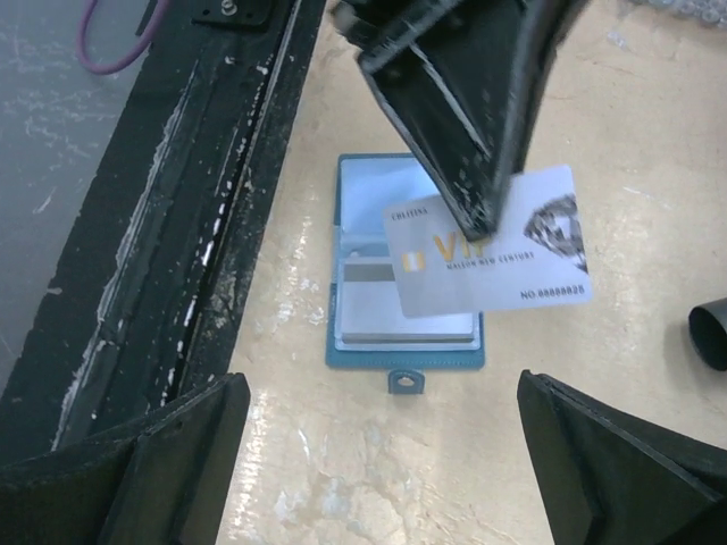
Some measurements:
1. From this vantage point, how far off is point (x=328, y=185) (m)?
0.379 meters
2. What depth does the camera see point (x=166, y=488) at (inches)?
3.8 inches
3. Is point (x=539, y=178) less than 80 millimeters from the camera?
No
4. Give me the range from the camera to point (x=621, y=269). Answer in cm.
32.6 centimeters
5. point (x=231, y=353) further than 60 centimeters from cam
No
